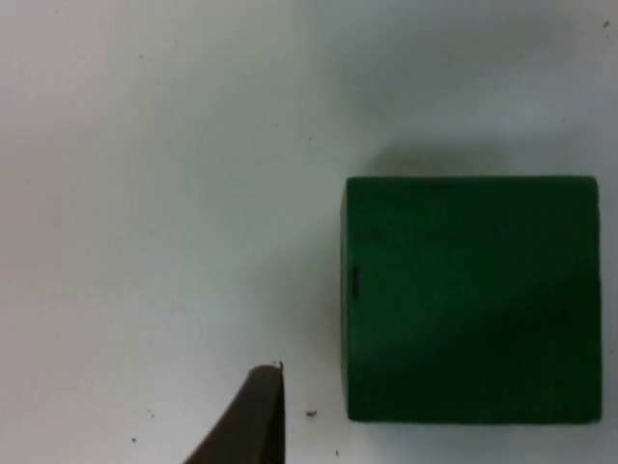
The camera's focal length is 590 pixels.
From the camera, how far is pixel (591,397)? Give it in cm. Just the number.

11

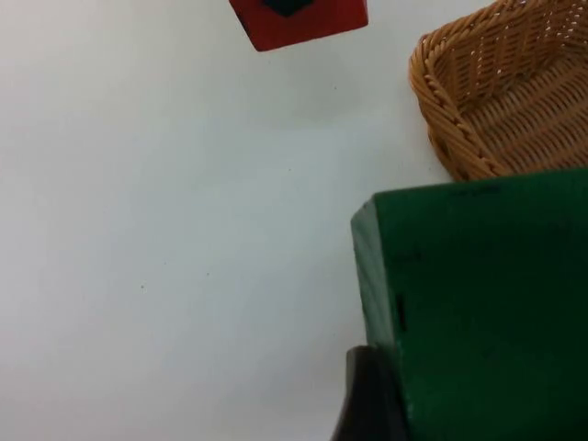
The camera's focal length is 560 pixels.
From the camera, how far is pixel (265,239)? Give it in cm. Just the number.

35

